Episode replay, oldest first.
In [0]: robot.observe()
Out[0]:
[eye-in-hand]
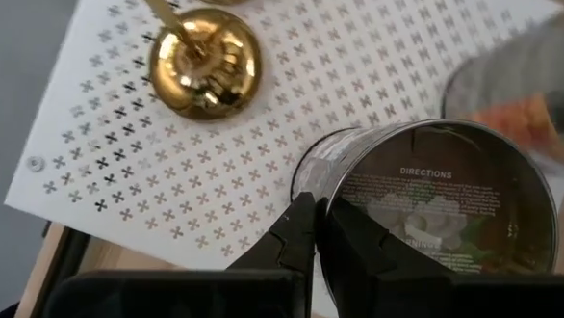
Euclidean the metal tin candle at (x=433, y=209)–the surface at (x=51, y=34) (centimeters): 153
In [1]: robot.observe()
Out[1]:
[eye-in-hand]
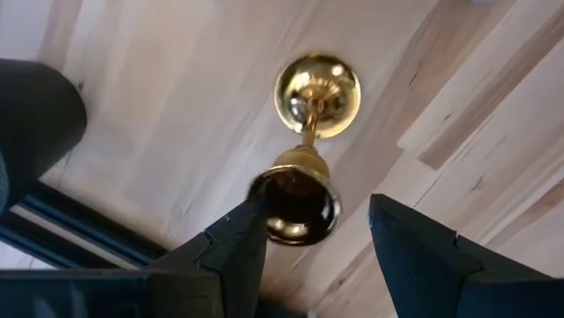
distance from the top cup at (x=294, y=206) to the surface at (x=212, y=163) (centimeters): 18
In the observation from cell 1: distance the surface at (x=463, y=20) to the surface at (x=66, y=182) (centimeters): 37
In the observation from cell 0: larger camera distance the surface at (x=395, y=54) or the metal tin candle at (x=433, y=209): surface at (x=395, y=54)
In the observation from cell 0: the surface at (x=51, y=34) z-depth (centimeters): 121
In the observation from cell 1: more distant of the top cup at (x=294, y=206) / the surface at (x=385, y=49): surface at (x=385, y=49)
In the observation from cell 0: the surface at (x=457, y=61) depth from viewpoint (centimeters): 19
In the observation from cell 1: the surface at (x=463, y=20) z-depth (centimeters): 22
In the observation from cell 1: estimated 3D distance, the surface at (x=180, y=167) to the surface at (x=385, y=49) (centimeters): 20
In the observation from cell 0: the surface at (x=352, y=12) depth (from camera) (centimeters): 19
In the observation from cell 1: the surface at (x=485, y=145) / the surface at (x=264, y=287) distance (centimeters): 25
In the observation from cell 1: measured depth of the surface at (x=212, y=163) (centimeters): 28
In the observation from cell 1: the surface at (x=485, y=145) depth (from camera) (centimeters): 25
